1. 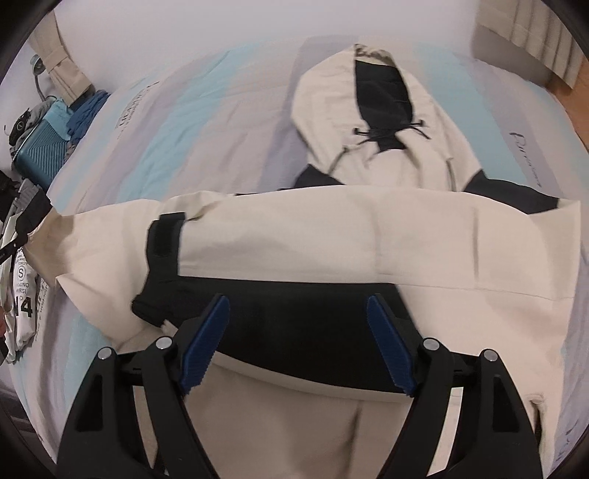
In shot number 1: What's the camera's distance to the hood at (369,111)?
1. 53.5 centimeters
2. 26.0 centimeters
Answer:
2
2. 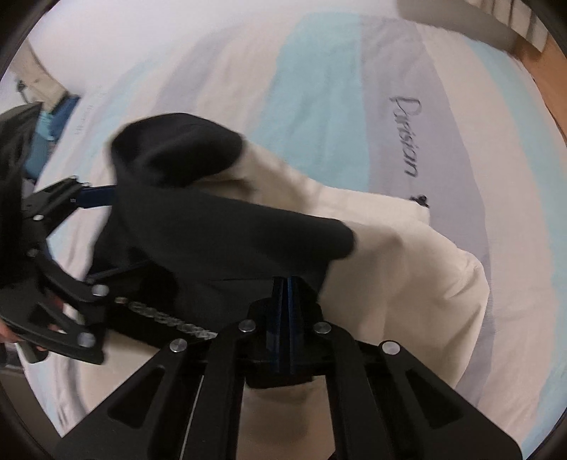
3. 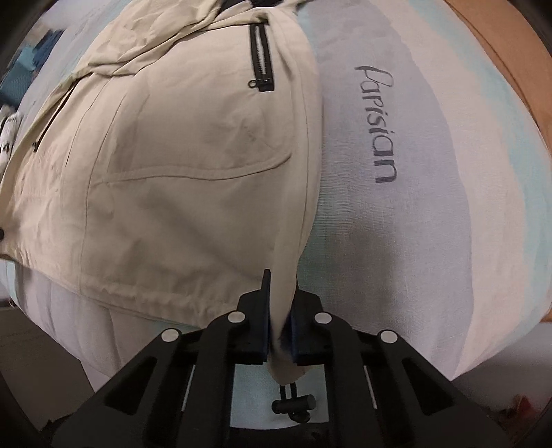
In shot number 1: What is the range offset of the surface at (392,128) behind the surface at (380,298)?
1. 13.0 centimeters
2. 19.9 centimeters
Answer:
1
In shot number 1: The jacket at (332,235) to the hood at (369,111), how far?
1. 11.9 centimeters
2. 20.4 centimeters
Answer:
2
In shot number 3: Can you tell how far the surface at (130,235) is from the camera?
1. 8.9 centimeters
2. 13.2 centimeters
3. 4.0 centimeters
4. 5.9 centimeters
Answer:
2
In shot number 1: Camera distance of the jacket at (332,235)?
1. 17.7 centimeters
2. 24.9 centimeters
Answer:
1
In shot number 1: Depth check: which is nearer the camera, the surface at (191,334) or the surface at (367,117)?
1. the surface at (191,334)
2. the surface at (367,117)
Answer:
1
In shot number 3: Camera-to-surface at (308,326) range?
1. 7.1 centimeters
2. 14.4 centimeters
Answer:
1
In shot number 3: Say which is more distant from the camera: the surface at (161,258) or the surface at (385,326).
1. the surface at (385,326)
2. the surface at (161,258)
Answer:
2
